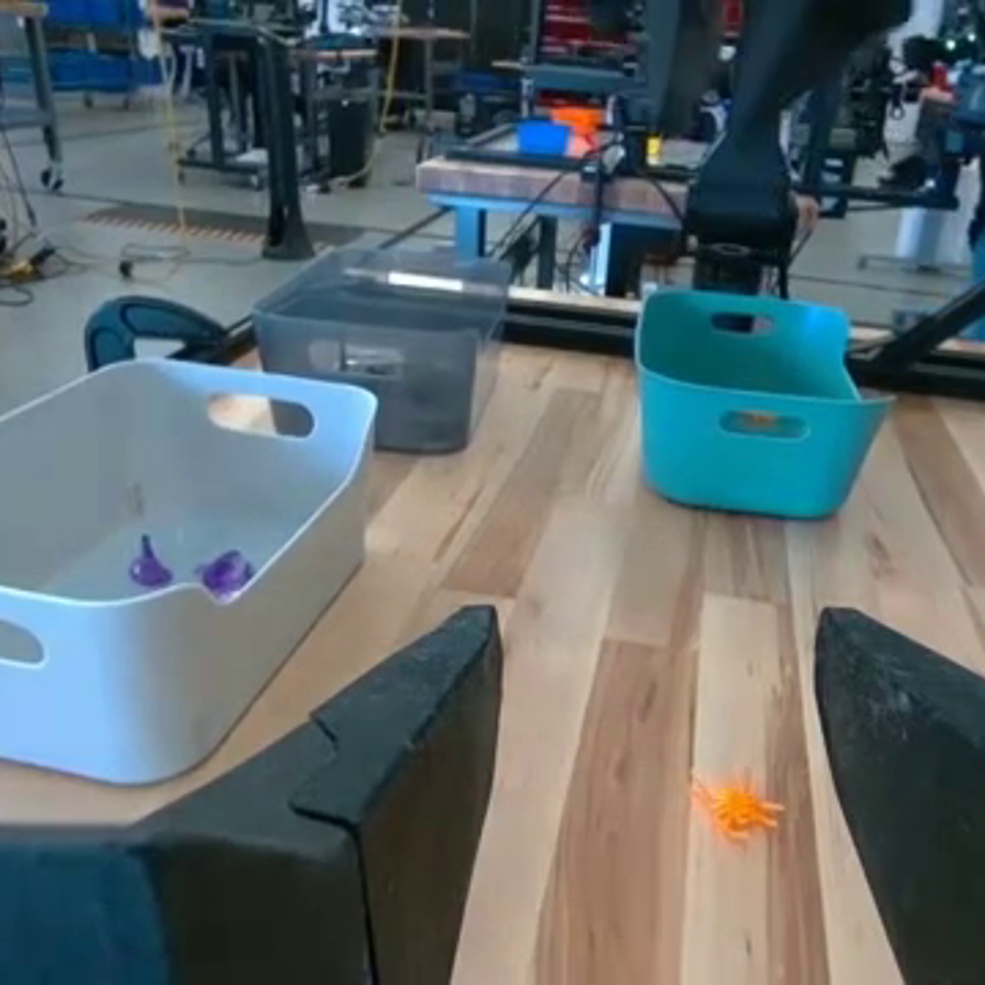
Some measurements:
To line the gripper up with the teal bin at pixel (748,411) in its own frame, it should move 7.6 centimetres right and 6.4 centimetres down.
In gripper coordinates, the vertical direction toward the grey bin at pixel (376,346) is down.
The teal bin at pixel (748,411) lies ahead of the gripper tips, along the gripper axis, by 37.2 centimetres.
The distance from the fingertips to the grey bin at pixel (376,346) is 44.6 centimetres.
